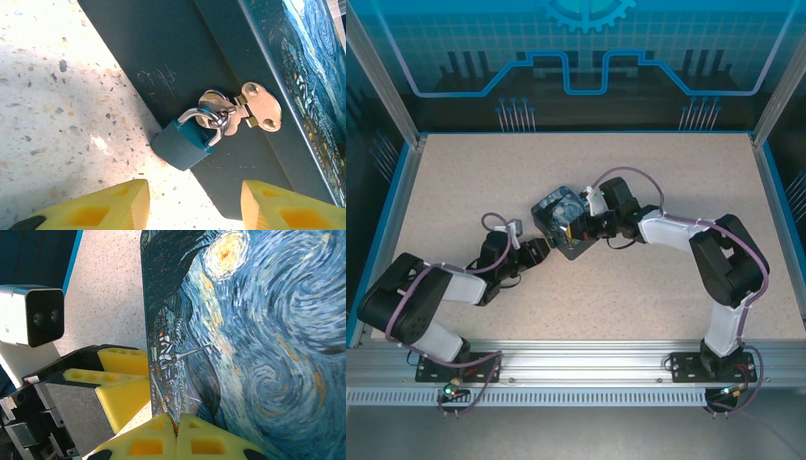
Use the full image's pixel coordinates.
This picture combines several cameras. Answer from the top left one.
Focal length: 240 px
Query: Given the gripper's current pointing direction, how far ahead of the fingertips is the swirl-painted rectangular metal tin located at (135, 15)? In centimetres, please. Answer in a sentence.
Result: Along the gripper's pointing direction, the swirl-painted rectangular metal tin located at (135, 15) lies ahead of the fingertips by 4.1 cm.
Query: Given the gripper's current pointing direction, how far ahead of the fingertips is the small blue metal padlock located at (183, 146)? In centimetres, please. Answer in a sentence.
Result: Along the gripper's pointing direction, the small blue metal padlock located at (183, 146) lies ahead of the fingertips by 2.7 cm.
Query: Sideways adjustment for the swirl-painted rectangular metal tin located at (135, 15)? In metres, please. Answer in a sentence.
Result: The off-center distance of the swirl-painted rectangular metal tin located at (135, 15) from the gripper centerline is 0.026 m left.
